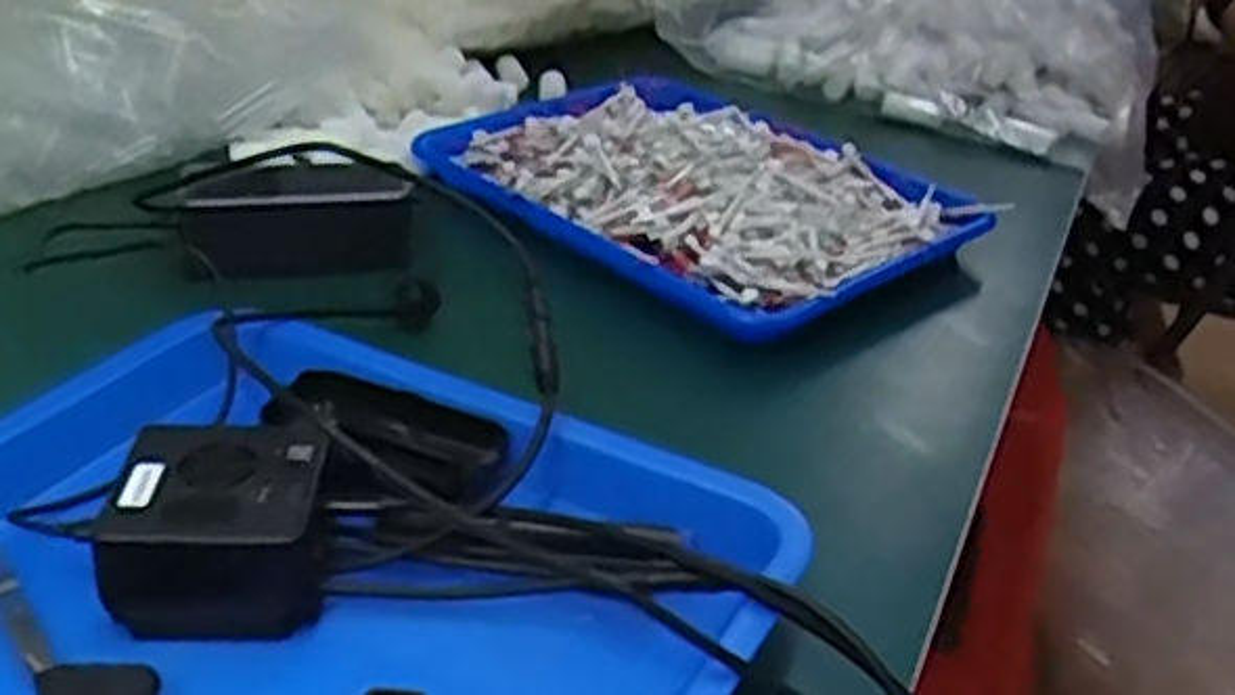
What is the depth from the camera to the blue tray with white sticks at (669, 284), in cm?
80.1
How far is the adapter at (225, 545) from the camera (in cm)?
47.7
